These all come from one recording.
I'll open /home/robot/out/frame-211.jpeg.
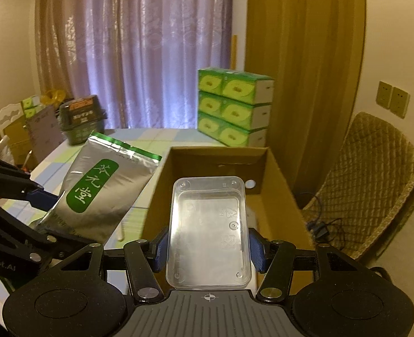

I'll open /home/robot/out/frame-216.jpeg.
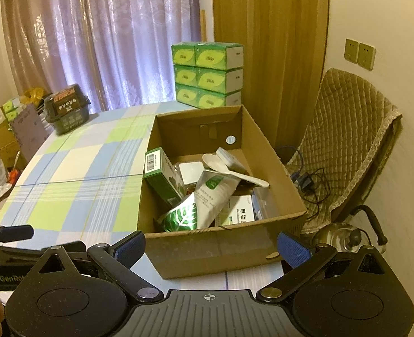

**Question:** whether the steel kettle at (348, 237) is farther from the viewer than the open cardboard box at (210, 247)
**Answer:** yep

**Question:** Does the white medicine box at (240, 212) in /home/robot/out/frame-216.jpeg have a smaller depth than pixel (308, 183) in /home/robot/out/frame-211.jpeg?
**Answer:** yep

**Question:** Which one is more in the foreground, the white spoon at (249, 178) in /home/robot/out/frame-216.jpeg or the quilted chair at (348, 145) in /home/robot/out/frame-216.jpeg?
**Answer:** the white spoon

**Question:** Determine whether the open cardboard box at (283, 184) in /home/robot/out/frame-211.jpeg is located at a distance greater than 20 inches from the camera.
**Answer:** nope

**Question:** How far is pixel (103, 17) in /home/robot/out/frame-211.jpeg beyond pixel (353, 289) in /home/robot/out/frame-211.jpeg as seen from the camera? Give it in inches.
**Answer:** 44.4 inches

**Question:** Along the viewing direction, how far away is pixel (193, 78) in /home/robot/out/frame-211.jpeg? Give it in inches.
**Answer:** 59.2 inches

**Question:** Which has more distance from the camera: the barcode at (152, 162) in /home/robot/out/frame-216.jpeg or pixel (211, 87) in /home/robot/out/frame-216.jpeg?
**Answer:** pixel (211, 87) in /home/robot/out/frame-216.jpeg

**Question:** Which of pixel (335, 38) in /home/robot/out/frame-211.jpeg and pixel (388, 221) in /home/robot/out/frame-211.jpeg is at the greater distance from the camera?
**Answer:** pixel (335, 38) in /home/robot/out/frame-211.jpeg

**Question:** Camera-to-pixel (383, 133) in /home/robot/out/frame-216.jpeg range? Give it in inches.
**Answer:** 17.2 inches

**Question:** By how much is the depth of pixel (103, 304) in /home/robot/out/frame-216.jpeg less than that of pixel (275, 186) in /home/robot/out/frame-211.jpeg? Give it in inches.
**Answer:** 13.1 inches

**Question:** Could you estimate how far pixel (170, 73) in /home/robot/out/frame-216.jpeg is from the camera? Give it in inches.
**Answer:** 60.8 inches

